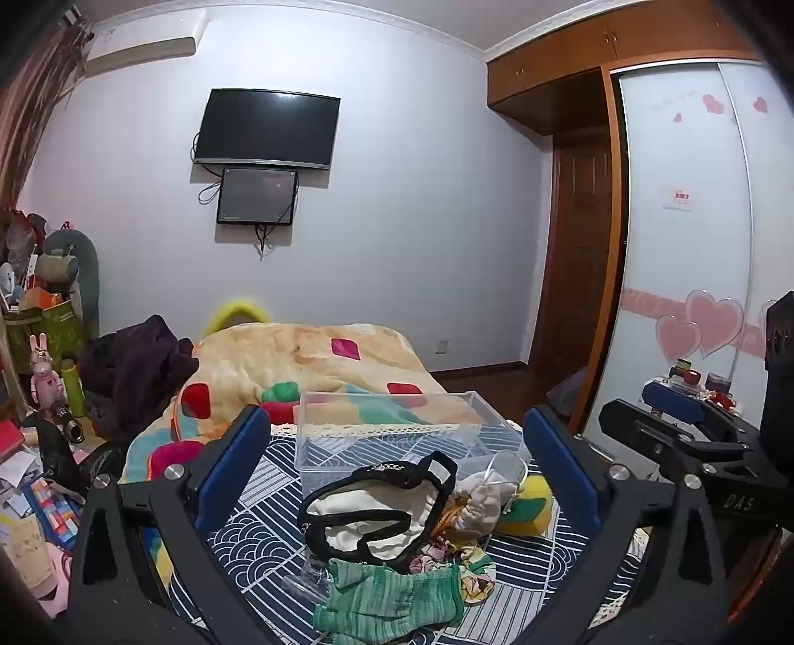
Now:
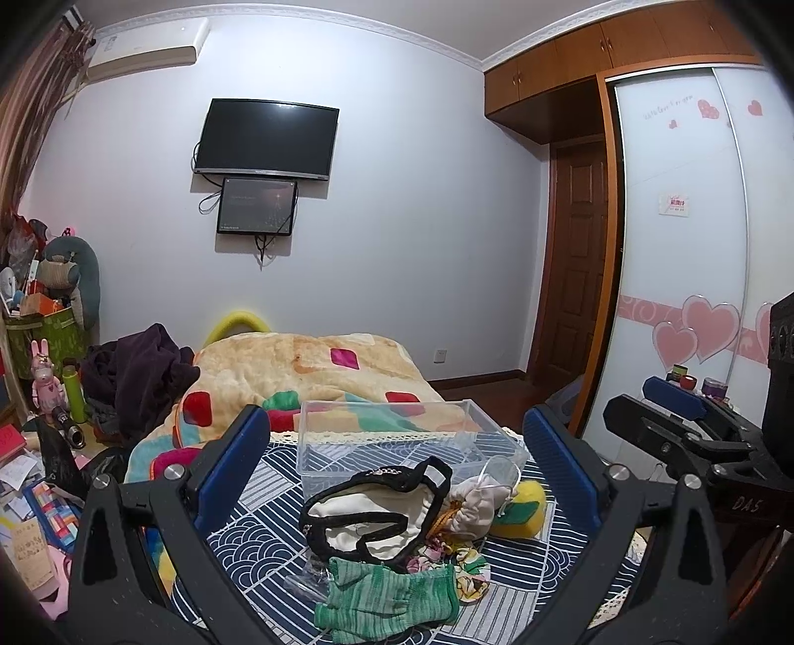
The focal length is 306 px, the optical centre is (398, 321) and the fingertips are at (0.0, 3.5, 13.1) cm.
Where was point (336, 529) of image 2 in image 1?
[336, 528]
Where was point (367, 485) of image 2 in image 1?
[368, 482]
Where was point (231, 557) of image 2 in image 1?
[227, 556]
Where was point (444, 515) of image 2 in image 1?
[449, 513]
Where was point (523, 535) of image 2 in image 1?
[529, 533]
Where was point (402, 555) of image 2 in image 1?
[405, 554]
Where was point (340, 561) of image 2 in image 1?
[340, 563]
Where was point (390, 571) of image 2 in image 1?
[392, 572]
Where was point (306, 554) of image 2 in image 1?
[305, 553]
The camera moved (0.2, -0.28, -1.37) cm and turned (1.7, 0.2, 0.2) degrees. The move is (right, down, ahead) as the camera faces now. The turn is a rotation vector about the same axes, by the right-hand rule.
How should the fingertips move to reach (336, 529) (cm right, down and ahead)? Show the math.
In image 1: (336, 528)
Lens distortion: too large to triangulate
Estimated depth ≈ 20.7 cm
Right of the camera ≈ -5.1 cm
Down from the camera ≈ 17.3 cm
Offset = (right, down, depth) − fingertips = (-5.1, 17.3, 20.7) − (0.0, 3.5, 13.1) = (-5.1, 13.8, 7.6) cm
Between the fingers? no
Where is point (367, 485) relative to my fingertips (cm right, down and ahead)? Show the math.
In image 1: (368, 482)
Lens distortion: too large to triangulate
Estimated depth ≈ 24.3 cm
Right of the camera ≈ -2.7 cm
Down from the camera ≈ 14.7 cm
Offset = (right, down, depth) − fingertips = (-2.7, 14.7, 24.3) − (0.0, 3.5, 13.1) = (-2.7, 11.2, 11.2) cm
Between the fingers? no
